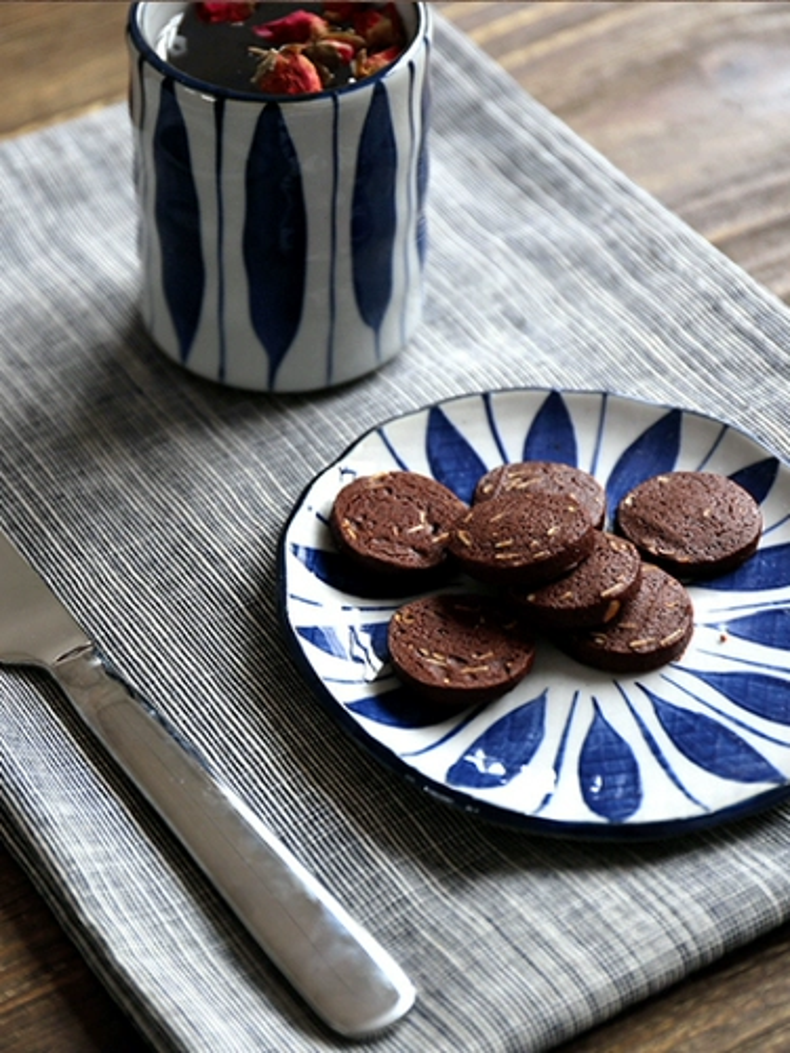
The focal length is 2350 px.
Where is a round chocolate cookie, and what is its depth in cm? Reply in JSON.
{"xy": [460, 647], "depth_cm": 63.6}
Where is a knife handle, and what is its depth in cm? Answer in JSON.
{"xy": [243, 858], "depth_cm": 60.0}
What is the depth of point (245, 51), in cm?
70.8
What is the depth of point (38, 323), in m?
0.79
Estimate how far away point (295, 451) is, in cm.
73.5
